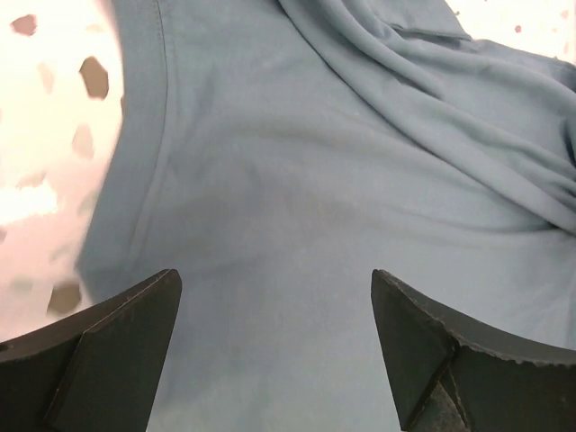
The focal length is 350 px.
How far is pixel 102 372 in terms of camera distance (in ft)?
0.28

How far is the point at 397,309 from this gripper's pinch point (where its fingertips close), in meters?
0.05

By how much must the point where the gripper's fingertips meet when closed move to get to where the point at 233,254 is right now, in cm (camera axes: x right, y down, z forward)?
(-2.9, -0.3, 6.6)

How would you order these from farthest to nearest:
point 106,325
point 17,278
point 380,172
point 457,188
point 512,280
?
point 512,280 → point 457,188 → point 380,172 → point 17,278 → point 106,325

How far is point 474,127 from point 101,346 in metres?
0.32

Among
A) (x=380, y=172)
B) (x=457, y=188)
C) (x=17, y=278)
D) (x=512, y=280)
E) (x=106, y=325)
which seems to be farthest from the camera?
(x=512, y=280)

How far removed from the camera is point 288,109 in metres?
0.22

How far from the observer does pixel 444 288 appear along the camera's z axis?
0.30m

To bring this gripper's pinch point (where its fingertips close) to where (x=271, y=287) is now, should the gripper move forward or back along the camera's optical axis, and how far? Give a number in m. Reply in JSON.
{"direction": "forward", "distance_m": 0.078}

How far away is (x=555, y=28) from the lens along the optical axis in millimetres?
345

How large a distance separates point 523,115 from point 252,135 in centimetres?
27.5

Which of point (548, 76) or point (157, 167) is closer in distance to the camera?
point (157, 167)

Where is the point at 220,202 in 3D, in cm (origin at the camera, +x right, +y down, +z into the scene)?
(-4.3, -0.9, 20.8)

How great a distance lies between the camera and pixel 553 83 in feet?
1.14

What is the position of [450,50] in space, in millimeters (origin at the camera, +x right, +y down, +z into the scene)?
(127, -136, 281)

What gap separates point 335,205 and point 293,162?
0.04m

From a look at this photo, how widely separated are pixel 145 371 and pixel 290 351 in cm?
13.7

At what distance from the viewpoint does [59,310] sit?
0.574 ft

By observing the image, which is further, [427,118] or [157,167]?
[427,118]

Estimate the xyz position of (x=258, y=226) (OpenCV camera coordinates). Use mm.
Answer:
(-22, 5, 220)

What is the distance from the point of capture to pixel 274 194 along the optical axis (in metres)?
0.22

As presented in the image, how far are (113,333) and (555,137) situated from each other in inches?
16.87

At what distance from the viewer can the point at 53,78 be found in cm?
16.8

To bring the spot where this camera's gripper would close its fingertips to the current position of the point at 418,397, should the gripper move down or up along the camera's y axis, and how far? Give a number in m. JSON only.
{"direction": "down", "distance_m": 0.025}

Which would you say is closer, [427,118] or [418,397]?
[418,397]

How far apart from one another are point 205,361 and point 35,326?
0.09m

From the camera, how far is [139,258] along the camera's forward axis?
0.624 feet
